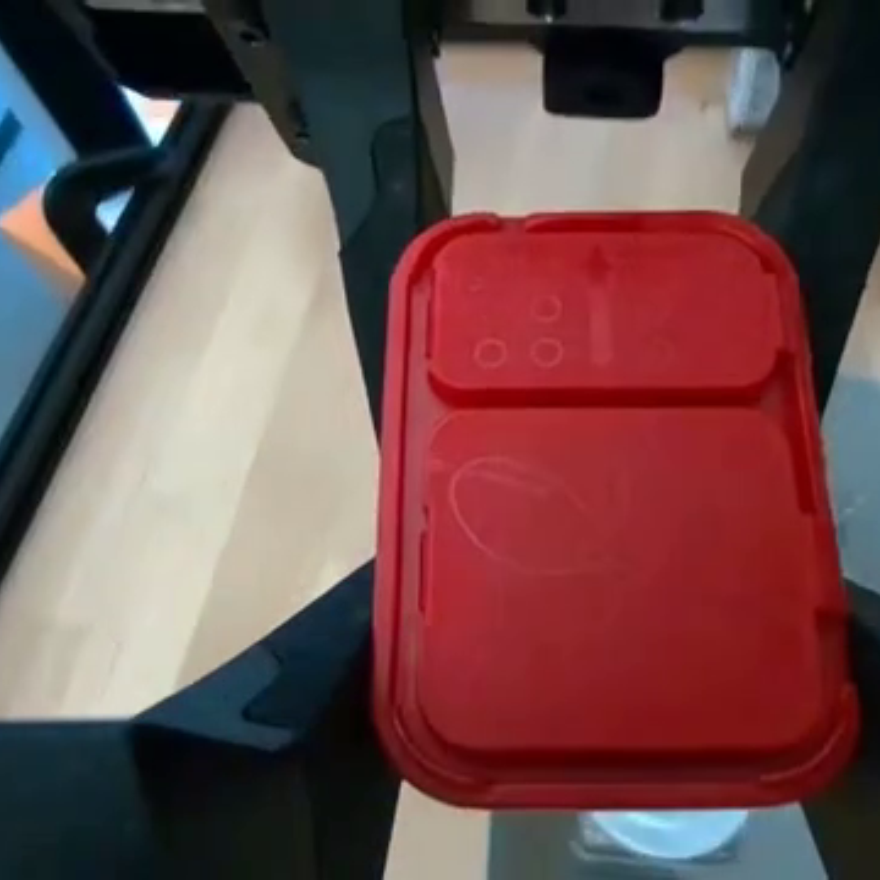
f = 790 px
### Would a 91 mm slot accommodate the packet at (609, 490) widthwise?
Yep

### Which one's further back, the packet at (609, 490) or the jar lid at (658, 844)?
The jar lid, by depth.

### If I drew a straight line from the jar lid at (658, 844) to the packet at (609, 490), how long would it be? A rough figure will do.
approx 24 cm

